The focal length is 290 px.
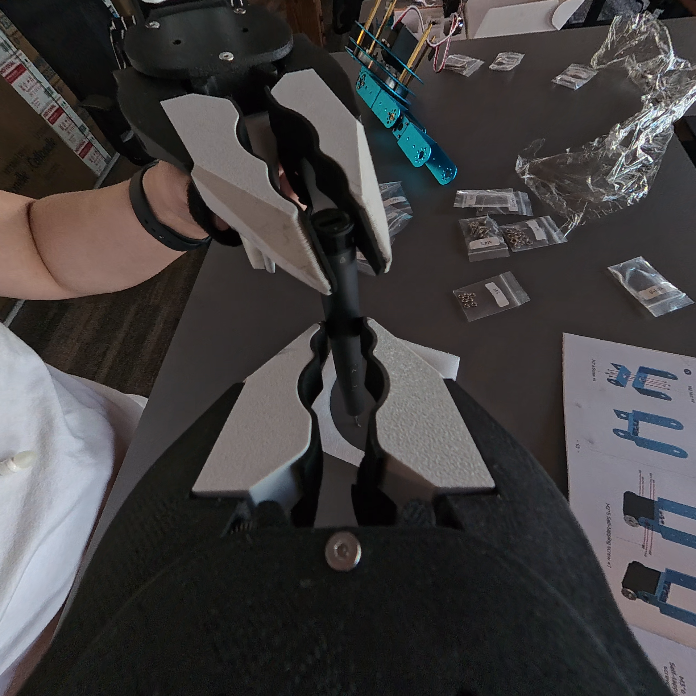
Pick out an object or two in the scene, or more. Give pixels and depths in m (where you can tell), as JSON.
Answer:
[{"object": "screwdriver", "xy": [340, 282]}, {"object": "blue bracket assembly", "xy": [410, 139], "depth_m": 0.350}]

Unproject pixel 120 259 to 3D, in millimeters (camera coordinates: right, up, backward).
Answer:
(-219, 86, -282)

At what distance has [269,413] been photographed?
83 mm

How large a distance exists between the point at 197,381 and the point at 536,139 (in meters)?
0.523

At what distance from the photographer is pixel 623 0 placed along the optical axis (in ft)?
8.591

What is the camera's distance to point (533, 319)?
0.283 m

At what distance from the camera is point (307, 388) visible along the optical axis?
0.100 meters

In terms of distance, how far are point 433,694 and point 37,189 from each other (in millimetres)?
3007

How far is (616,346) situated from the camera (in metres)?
0.263

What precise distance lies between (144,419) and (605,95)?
0.721 meters

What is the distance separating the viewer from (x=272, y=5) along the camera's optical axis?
3466 mm

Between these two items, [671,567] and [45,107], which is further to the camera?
[45,107]

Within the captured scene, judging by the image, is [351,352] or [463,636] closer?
[463,636]

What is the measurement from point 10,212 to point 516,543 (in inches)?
17.56

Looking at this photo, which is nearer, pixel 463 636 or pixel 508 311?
pixel 463 636

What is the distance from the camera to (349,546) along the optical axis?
52mm

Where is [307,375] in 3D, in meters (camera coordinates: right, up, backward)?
(-0.014, -0.009, -0.100)

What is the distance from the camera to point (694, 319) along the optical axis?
10.46 inches
